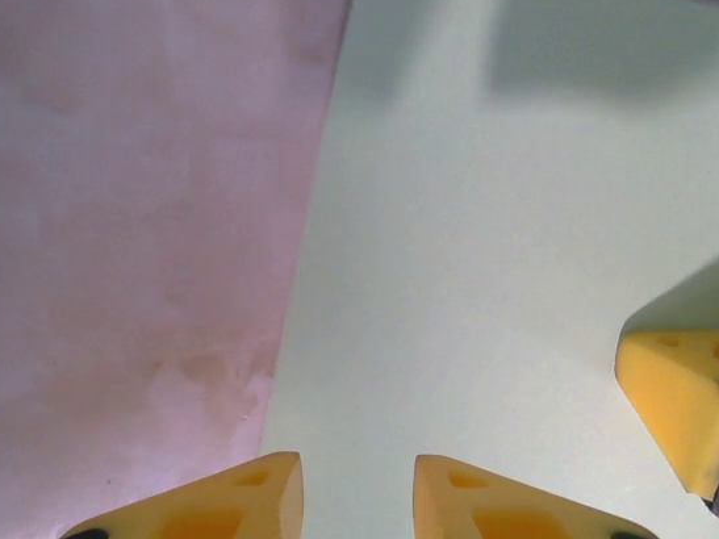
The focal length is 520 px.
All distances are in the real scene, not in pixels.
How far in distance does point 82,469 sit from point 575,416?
125 mm

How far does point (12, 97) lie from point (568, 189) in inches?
5.08

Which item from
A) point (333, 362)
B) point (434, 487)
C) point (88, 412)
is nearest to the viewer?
point (434, 487)

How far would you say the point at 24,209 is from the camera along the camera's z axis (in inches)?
3.66

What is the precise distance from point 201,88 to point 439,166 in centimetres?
6.4

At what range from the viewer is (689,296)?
0.14 metres

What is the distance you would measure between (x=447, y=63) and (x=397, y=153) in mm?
28

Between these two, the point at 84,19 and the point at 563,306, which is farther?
the point at 563,306

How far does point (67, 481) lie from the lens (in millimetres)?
100

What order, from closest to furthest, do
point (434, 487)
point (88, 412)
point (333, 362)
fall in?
point (434, 487)
point (88, 412)
point (333, 362)

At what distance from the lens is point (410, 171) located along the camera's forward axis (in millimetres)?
139

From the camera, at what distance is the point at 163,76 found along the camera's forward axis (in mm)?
105

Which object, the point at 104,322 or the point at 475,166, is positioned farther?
the point at 475,166

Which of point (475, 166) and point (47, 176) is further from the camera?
point (475, 166)

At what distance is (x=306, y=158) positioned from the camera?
0.12m

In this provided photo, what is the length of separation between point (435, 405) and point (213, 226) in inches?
3.09

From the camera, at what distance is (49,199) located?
0.10 meters

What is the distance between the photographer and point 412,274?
0.14 m

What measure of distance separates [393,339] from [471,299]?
25 mm

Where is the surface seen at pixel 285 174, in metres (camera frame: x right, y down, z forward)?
(-0.017, -0.022, 0.122)

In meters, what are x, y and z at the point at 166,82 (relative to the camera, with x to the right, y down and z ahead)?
(-0.039, -0.038, 0.105)

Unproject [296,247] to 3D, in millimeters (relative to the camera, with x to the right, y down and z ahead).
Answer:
(-15, -5, 125)

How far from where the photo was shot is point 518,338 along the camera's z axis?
146 mm
